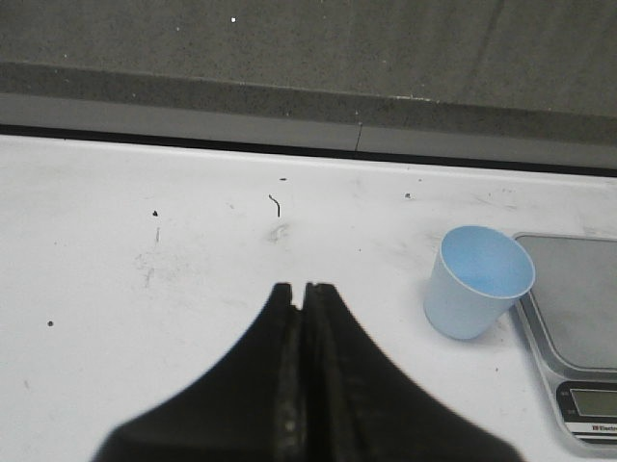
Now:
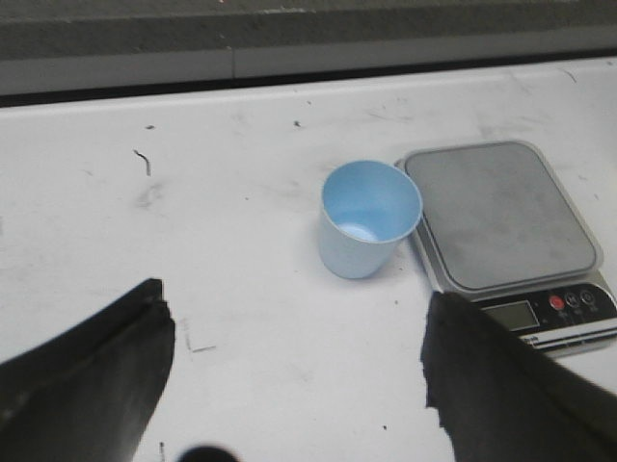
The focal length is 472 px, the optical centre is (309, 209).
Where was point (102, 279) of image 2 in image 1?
[231, 294]
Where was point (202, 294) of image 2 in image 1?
hidden
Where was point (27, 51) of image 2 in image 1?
[202, 104]
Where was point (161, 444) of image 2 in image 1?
hidden
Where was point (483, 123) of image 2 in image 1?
[585, 223]
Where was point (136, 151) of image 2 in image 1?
[270, 196]
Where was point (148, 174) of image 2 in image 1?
[279, 216]
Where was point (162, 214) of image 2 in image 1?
[285, 250]
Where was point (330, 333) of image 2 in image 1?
[430, 384]
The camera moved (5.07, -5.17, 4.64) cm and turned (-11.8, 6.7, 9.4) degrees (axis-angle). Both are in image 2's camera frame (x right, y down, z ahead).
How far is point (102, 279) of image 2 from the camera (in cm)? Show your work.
In image 1: (231, 294)
Lens distortion: small
With the camera's turn undone = (231, 294) rotated by (11.8, -6.7, -9.4) degrees = (182, 213)
Parallax in x = 182 − 102 = 80 px
Pixels from centre = 182 − 309 = -127 px
Depth = (focal length × move right − pixels from centre × move ahead) ÷ parallax = (472 × 5.07 − (-127) × 4.64) ÷ 80 = (2393.04 − (-589.28)) ÷ 80 = 2982.32 ÷ 80 = 37.3 cm
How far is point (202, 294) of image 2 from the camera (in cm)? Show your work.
In image 1: hidden, so can't triangulate
Depth by eye ≈ 38.0 cm
